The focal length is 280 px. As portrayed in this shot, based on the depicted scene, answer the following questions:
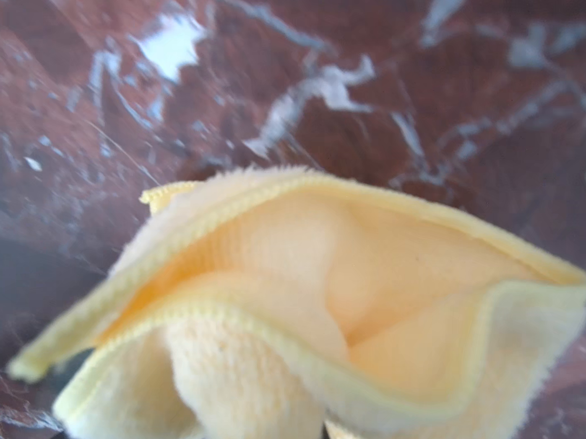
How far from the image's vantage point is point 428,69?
0.079m

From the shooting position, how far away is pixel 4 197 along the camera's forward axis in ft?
0.395

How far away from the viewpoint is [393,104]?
3.27 inches

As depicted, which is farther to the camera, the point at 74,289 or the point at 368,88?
the point at 74,289

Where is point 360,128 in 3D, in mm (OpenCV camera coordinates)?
(20, -26, 87)

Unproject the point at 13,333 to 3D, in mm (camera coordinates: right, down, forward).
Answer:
(-167, 63, 157)

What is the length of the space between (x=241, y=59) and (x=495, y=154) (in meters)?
0.078

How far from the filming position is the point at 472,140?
0.084 meters

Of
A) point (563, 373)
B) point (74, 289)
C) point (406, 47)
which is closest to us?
point (406, 47)

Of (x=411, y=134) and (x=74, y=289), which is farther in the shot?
(x=74, y=289)

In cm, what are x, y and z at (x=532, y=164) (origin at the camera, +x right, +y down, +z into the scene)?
(6.7, -1.4, 8.3)

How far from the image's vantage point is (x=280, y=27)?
0.264 feet

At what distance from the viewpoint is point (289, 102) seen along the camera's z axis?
0.087 m

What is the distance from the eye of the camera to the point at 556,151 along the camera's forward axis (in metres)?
0.081

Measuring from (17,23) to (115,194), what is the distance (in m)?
0.060

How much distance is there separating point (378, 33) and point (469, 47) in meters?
0.023

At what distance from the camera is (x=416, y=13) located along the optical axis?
0.246 feet

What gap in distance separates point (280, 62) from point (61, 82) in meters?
0.080

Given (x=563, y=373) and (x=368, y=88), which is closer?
(x=368, y=88)

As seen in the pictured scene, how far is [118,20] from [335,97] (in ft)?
0.234

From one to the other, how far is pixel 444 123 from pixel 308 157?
0.130ft

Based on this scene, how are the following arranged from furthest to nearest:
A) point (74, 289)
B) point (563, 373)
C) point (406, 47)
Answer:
1. point (74, 289)
2. point (563, 373)
3. point (406, 47)

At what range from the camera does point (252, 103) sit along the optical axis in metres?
0.089
